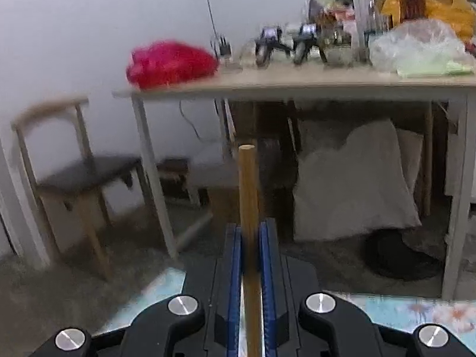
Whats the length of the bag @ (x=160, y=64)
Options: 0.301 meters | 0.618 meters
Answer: 0.301 meters
